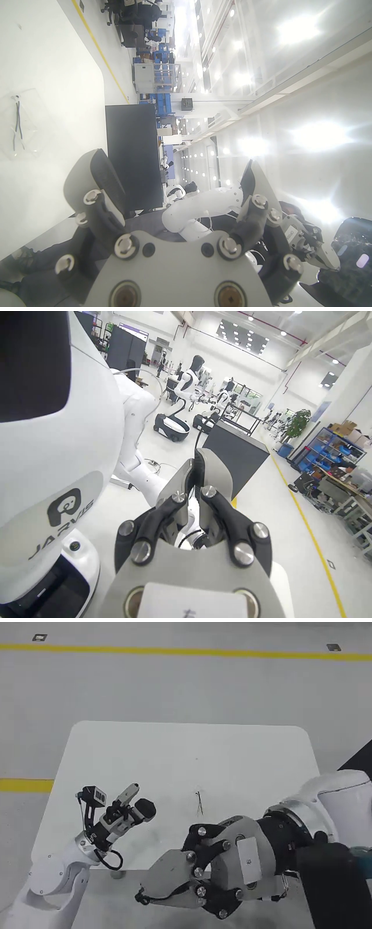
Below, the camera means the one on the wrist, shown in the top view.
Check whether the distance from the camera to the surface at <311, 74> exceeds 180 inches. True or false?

False

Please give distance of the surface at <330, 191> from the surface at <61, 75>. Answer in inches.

About 188.8 inches

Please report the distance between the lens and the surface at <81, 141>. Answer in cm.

About 45.8 centimeters

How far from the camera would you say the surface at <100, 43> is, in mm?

About 2269 millimeters

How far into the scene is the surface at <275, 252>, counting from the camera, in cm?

About 6.6 centimeters

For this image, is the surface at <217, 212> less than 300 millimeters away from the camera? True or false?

False

